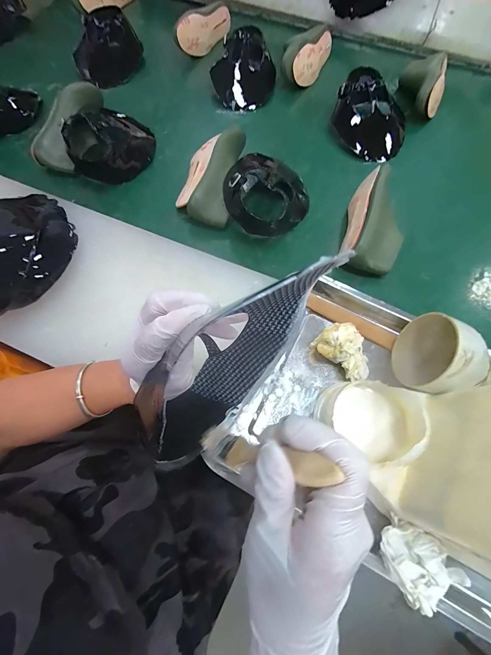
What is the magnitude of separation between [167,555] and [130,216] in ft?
1.781

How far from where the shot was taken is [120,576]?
0.974ft

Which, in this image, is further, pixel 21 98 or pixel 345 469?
pixel 21 98

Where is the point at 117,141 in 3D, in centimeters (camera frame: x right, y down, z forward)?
(-25.1, -36.2, 52.7)

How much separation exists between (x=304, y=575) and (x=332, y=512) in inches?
1.23

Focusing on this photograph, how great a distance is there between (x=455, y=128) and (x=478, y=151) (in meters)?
0.074

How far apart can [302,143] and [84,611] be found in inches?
30.58

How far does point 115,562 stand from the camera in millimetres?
302

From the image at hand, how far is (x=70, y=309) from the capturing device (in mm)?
386

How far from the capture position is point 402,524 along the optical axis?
0.875 ft

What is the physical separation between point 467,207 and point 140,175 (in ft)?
2.153

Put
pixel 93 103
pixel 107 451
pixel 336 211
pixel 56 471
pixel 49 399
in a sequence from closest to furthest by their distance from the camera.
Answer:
1. pixel 49 399
2. pixel 56 471
3. pixel 107 451
4. pixel 336 211
5. pixel 93 103

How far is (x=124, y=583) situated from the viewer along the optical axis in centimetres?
29.7

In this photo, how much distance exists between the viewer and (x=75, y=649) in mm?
183

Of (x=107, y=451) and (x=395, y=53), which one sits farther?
(x=395, y=53)

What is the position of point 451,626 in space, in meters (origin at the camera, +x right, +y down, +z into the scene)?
(0.643, 0.933, 0.843)

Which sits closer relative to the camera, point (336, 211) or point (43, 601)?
point (43, 601)

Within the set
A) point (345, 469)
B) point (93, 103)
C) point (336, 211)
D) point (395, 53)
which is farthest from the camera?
point (395, 53)

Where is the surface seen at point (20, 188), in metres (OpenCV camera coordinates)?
(-0.389, -0.240, 0.468)

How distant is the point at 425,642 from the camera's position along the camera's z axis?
803 mm

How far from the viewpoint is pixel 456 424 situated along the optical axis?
0.241 metres

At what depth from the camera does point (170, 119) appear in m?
0.590

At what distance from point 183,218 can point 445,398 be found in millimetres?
495
